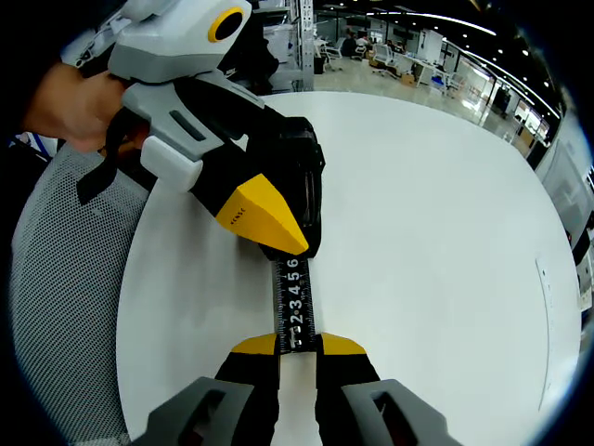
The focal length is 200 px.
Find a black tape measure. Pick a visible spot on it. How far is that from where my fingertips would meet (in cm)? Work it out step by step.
Where the fingertips would meet: pixel (305, 326), depth ≈ 12.5 cm
Black tape measure: pixel (295, 327), depth ≈ 10.7 cm
Forward = object depth − fingertip depth = 10.7 − 12.5 = -1.8 cm
Right of the fingertips ≈ -0.7 cm
Down from the fingertips ≈ -0.8 cm
Straight-line distance = √(forward² + right² + down²) = √((-1.8)² + (-0.7)² + (-0.8)²) = 2.1 cm
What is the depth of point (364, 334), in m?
0.123
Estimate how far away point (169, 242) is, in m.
0.167
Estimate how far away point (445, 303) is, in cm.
12.7
